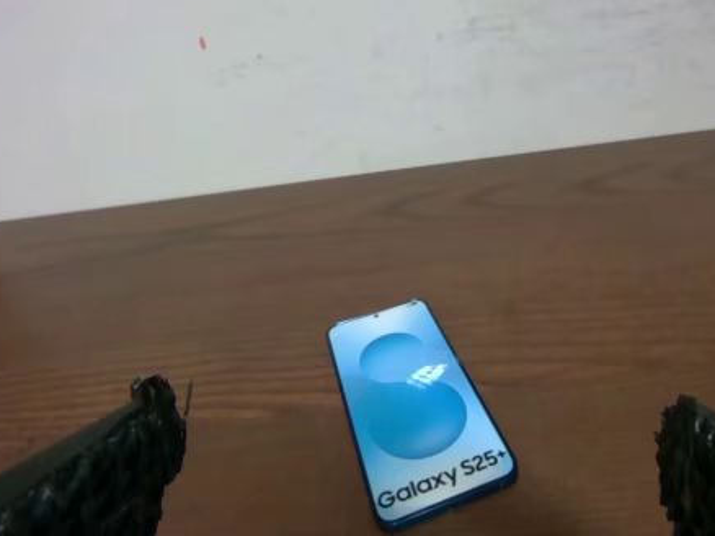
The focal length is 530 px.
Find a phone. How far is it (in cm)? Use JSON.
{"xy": [436, 455], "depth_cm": 27.2}
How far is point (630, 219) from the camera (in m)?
0.464
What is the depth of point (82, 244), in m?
0.548
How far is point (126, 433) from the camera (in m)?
0.084
